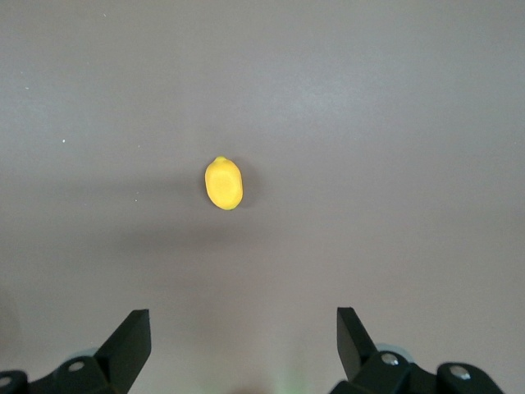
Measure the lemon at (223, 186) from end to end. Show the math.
Real size ≈ 8.6 cm
Edge pixels: (223, 157), (223, 208)
Size in pixels = 208 − 157 = 51 px
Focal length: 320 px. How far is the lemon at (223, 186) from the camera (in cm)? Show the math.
Distance from the camera = focal length × real size / size in pixels = 320 × 8.6 / 51 = 54.0 cm
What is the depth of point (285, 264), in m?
0.60
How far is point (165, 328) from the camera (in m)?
0.62
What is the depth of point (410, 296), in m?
0.61
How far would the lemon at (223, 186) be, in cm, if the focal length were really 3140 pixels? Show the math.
Distance from the camera = focal length × real size / size in pixels = 3140 × 8.6 / 51 = 529.5 cm
